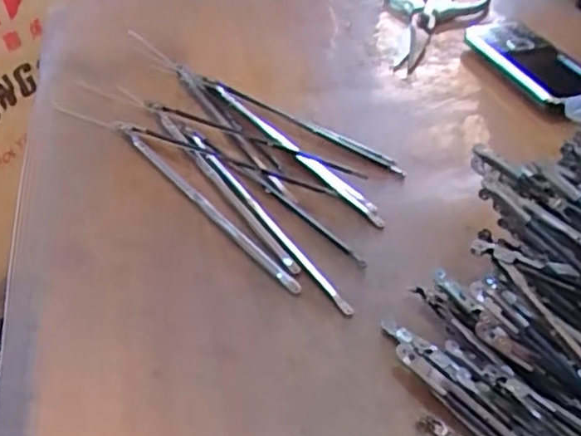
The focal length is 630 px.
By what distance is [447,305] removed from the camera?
12.15 inches

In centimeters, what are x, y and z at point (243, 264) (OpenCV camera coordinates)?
(-2.5, 2.5, 33.5)

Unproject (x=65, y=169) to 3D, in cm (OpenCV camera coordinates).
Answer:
(-14.6, -3.2, 40.6)

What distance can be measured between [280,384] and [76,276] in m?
0.126

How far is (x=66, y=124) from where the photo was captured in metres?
0.436

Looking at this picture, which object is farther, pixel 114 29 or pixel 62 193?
pixel 114 29

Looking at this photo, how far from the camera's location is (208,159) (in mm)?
396

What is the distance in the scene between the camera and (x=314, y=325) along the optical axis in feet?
1.002

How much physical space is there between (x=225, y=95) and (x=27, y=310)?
215 mm

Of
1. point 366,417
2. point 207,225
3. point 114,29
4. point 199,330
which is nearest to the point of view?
point 366,417

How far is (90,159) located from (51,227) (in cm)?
7.2

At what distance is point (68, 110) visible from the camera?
44.1 centimetres

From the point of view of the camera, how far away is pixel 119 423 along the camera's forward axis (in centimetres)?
26.2

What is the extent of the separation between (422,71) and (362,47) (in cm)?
5.8

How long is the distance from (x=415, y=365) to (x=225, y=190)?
161 millimetres

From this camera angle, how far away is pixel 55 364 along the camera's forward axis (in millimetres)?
283

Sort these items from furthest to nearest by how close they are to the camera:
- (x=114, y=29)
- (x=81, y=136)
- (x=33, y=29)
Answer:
(x=33, y=29)
(x=114, y=29)
(x=81, y=136)

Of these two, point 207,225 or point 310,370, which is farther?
point 207,225

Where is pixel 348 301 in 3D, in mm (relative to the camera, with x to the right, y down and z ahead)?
(29, 41, 315)

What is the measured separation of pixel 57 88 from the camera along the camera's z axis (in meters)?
0.472

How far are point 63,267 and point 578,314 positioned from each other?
0.252m

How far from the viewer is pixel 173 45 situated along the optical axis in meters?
0.626

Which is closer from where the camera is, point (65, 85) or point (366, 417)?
point (366, 417)
